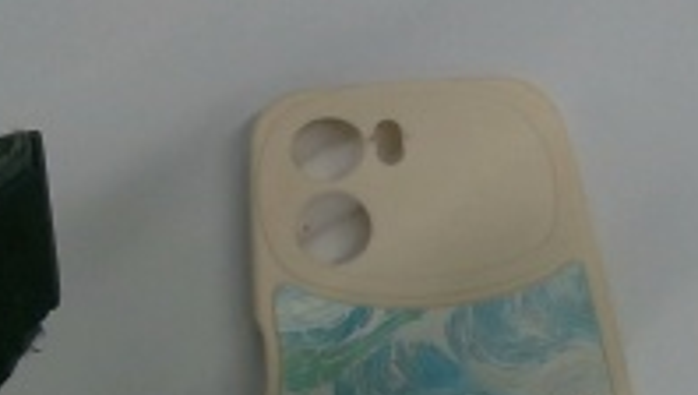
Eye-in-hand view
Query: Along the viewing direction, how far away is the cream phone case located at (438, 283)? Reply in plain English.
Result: Looks like 18.2cm.
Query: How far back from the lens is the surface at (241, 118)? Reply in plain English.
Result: It's 20.9cm away.
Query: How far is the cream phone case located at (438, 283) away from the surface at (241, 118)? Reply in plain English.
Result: My estimate is 7.1cm.
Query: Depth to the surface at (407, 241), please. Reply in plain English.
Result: The depth is 18.6cm.
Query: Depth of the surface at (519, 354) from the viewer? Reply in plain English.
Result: Roughly 17.6cm.
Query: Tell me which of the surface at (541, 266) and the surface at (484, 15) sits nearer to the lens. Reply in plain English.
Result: Looks like the surface at (541, 266).
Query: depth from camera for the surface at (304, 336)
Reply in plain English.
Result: The camera is 17.6cm from the surface at (304, 336).
